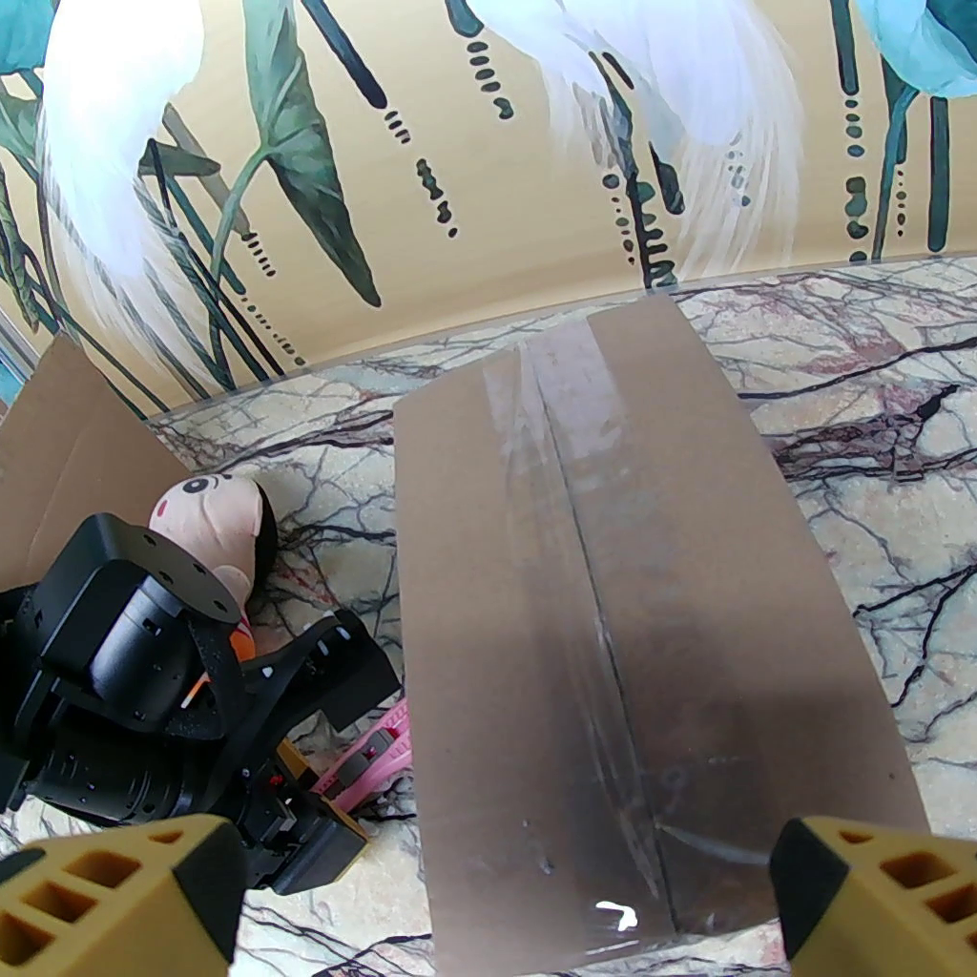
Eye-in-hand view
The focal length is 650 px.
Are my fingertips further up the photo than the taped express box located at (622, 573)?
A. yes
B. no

B

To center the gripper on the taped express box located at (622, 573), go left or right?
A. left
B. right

B

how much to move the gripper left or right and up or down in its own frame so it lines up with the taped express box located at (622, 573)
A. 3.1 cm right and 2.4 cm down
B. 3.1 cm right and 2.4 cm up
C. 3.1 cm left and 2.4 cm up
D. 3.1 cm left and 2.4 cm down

A

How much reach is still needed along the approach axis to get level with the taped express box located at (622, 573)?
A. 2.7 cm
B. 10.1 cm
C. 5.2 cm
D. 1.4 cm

B

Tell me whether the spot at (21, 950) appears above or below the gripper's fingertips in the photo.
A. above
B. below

B

